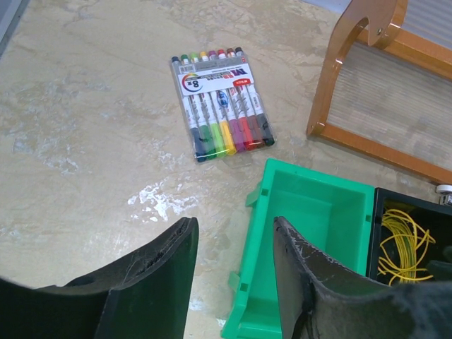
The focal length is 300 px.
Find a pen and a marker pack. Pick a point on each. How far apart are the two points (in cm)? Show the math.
Pen: at (261, 118), depth ≈ 38.5 cm
Marker pack: at (219, 98), depth ≈ 38.0 cm
Gap across the image ≈ 5.8 cm
Depth gap = 38.5 - 38.0 = 0.5 cm
Total distance = √(gap across the image² + depth gap²) = √(5.8² + 0.5²) = 5.8 cm
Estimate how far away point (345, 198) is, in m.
0.345
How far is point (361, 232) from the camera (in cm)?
30.6
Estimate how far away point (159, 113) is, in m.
0.374
